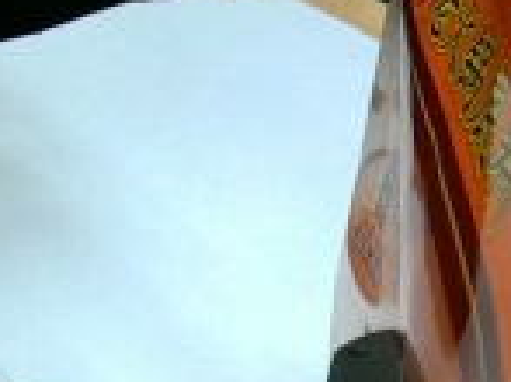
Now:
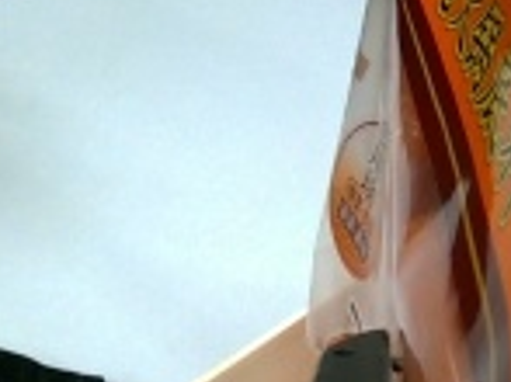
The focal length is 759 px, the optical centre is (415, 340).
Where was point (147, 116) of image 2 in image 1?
[191, 174]
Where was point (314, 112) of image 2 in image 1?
[348, 185]
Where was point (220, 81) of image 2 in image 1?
[260, 143]
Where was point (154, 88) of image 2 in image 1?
[198, 145]
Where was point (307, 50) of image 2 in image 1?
[343, 118]
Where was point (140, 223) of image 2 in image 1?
[184, 286]
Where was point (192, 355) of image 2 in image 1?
out of view
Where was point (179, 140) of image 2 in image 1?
[220, 203]
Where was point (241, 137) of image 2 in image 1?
[279, 204]
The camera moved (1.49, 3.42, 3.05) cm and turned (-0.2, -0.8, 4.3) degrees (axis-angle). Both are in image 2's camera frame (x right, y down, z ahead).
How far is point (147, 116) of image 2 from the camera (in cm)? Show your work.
Match in image 1: (191, 174)
Lens distortion: small
Without the rotation = (191, 174) rotated by (0.2, 0.8, -4.3) degrees = (190, 189)
Shift in y = 189 - 116 = 73 px
Pixels from centre = 189 - 340 = -151 px
Depth = (focal length × move down - pixels from centre × move ahead) / shift = (759 × 3.42 - (-151) × 3.05) / 73 = (2595.78 - (-460.55)) / 73 = 3056.33 / 73 = 41.9 cm
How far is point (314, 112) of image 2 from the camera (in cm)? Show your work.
Match in image 1: (348, 185)
Lens distortion: small
Without the rotation = (348, 185) rotated by (0.2, 0.8, -4.3) degrees = (347, 187)
Shift in y = 187 - 112 = 75 px
Pixels from centre = 187 - 340 = -153 px
Depth = (focal length × move down - pixels from centre × move ahead) / shift = (759 × 3.42 - (-153) × 3.05) / 75 = (2595.78 - (-466.65)) / 75 = 3062.43 / 75 = 40.8 cm
